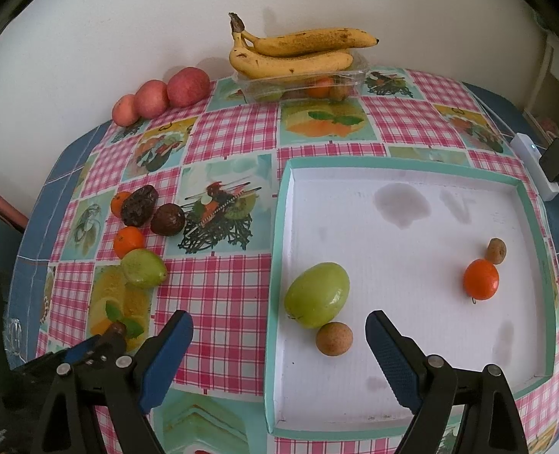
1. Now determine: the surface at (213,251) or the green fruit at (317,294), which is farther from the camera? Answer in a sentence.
I think the surface at (213,251).
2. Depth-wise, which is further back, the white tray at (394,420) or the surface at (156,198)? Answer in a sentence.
It's the surface at (156,198).
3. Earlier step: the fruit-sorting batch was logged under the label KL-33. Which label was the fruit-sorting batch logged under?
The batch was logged under the label KL-33.
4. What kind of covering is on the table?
It is a patchwork-style cloth with red and white checks and printed fruit pictures.
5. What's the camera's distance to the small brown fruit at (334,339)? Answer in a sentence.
The small brown fruit at (334,339) sits about 14.5 cm away.
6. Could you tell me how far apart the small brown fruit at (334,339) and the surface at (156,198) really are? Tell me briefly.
Around 25.0 cm.
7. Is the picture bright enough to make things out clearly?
Yes, the scene is evenly lit and the objects are easy to see.
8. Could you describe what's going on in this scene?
A gripper with grey fingers reaches over a table where various fruits are laid out. Some fruits sit in a white tray with a green rim, while others rest on the patterned tablecloth. Bananas lie across a clear plastic container at the back.
